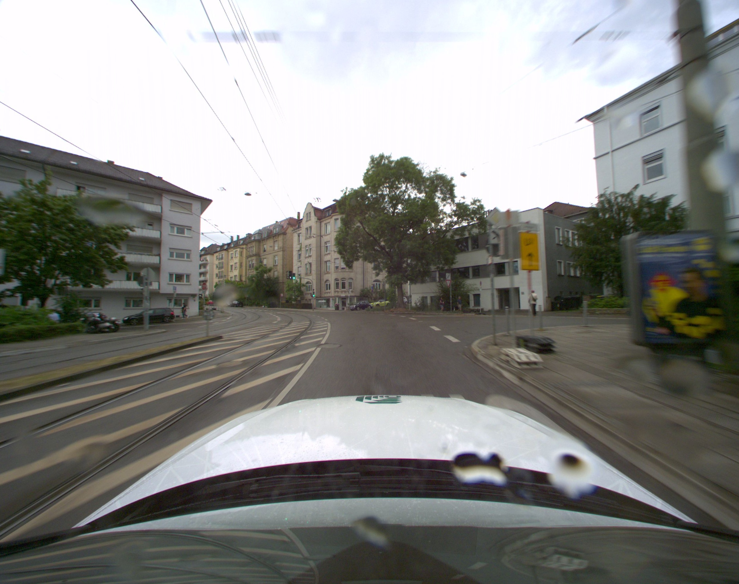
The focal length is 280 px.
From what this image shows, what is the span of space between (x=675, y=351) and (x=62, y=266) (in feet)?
89.7

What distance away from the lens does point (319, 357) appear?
23.6 feet

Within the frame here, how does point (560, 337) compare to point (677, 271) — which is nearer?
point (677, 271)

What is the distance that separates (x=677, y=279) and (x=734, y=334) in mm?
1317

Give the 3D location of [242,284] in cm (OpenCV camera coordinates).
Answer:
(-3635, -164, 7588)

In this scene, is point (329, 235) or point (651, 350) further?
point (329, 235)

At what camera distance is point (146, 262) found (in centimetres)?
2947

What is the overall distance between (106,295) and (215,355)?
31126mm

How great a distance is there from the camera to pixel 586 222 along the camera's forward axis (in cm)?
2475

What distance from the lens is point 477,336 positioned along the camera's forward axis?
31.4 feet

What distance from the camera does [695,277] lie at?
4461 millimetres

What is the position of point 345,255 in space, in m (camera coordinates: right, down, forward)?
(-3.95, -4.54, 36.80)

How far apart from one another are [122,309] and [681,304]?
4012 centimetres

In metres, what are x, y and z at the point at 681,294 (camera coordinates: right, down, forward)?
(4.95, 0.07, 4.45)

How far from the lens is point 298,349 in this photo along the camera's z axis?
8139 millimetres

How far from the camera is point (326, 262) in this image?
5574 centimetres

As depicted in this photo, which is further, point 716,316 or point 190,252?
point 190,252

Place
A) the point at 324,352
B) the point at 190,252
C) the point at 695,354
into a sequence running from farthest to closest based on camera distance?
the point at 190,252 → the point at 324,352 → the point at 695,354

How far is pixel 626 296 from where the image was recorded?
458cm

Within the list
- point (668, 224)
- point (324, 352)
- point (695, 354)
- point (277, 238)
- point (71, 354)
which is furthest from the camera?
point (277, 238)

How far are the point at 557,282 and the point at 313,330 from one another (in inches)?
1011

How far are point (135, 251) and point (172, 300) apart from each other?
626 centimetres

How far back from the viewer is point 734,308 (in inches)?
176
